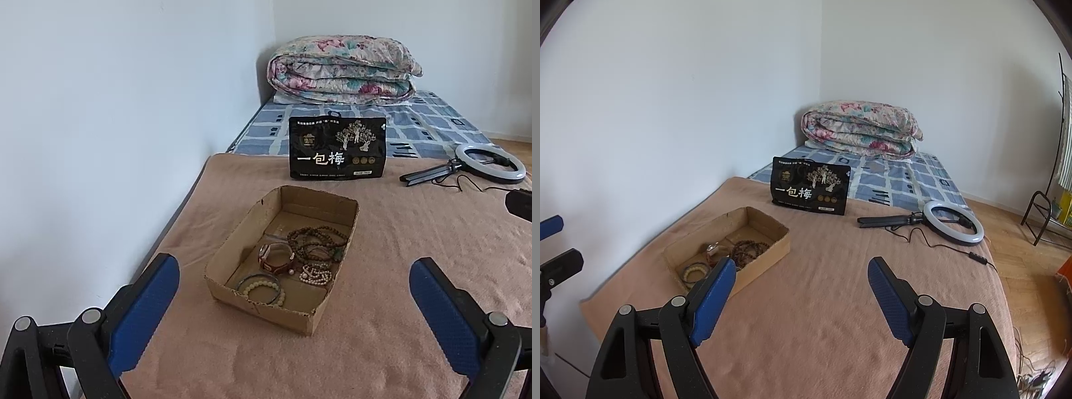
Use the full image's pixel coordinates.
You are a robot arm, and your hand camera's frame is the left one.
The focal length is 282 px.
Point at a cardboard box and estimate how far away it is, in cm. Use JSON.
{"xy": [313, 209], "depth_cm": 54.2}
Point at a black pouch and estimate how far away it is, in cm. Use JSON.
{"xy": [338, 155], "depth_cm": 65.4}
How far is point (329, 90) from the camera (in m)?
1.256
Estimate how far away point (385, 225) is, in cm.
52.4
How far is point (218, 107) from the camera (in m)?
0.823
